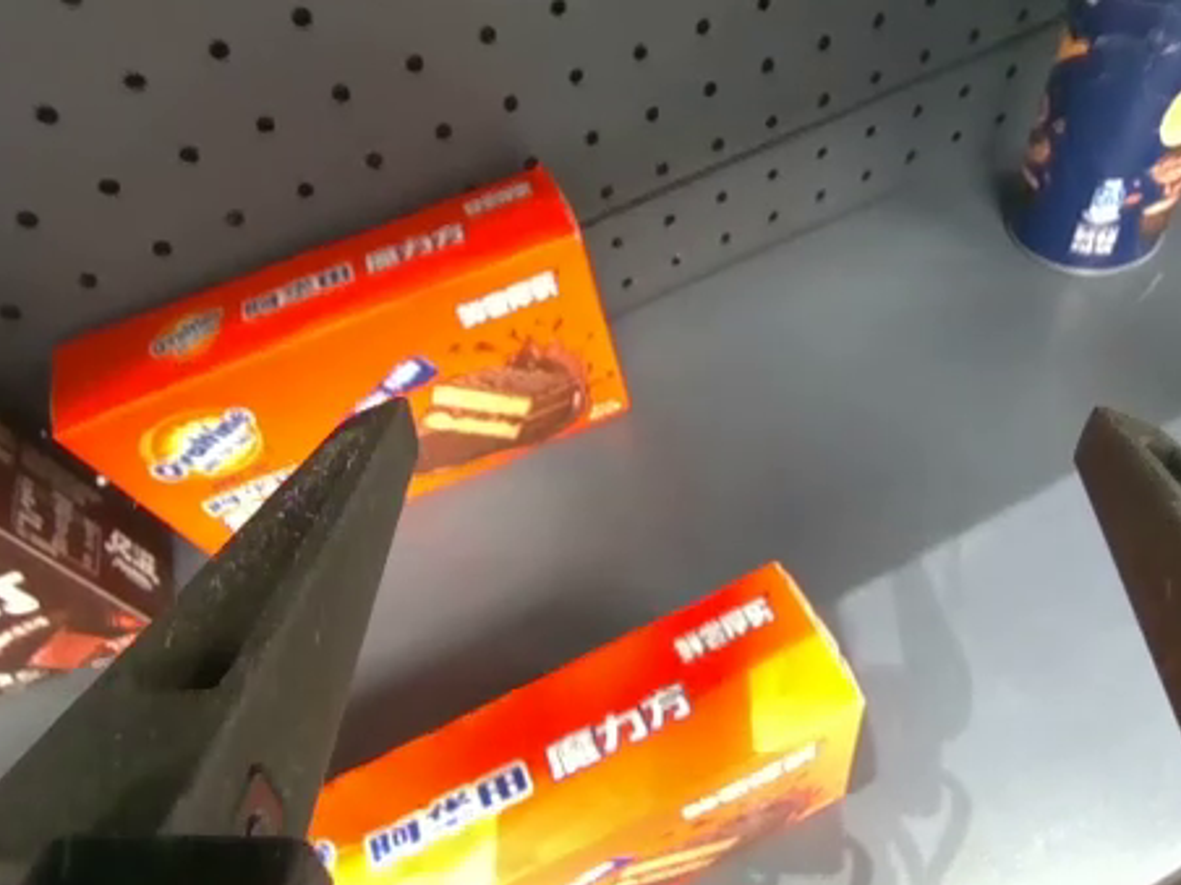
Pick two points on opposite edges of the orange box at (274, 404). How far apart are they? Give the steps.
Physical span ≈ 16.9 cm
Opposite edges: (100, 469), (593, 288)
Span in the image = sqrt((593 - 100)^2 + (469 - 288)^2) = 525 px
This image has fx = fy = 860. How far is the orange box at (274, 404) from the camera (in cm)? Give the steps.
Depth = focal length * physical span / span in the image = 860 * 16.9 / 525 = 27.7 cm
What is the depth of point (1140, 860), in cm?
25.5
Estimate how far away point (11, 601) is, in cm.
27.6
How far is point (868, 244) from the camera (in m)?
0.395
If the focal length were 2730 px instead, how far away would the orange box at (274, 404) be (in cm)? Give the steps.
Depth = focal length * physical span / span in the image = 2730 * 16.9 / 525 = 87.9 cm
